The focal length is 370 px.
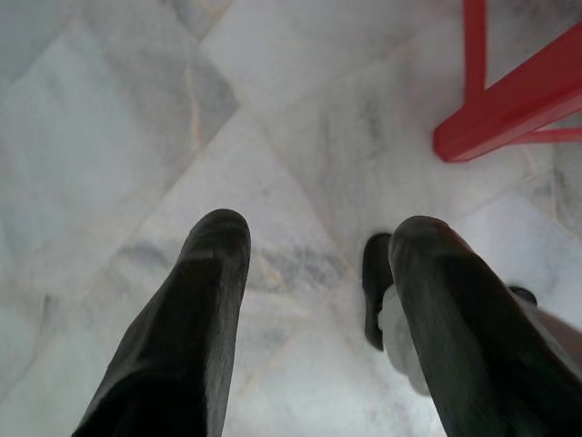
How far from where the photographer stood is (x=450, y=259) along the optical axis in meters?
0.076

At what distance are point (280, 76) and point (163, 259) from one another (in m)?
0.380

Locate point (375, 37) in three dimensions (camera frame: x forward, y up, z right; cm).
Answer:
(63.8, 31.2, 14.5)

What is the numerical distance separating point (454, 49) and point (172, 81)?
19.46 inches

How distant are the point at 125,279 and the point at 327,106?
0.467 m

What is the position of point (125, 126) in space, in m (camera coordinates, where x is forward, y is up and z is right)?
(0.652, 0.162, -0.295)

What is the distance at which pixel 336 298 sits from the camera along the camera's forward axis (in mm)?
636

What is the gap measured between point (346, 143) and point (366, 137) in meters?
0.036

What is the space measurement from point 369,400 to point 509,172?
46.0 cm

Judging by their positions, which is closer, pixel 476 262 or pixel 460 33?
pixel 476 262

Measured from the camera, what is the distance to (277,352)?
0.637 metres

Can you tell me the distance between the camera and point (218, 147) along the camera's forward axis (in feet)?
2.117

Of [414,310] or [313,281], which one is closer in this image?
[414,310]

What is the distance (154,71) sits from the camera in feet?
2.139

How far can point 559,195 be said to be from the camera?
0.631 meters

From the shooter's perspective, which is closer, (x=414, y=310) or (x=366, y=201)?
(x=414, y=310)

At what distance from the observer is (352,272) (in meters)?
0.636

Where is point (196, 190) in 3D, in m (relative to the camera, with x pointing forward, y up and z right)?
(0.646, 0.047, -0.166)

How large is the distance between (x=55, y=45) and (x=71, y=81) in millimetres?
74

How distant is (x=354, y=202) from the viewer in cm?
63.7

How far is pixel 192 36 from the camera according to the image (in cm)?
65.0
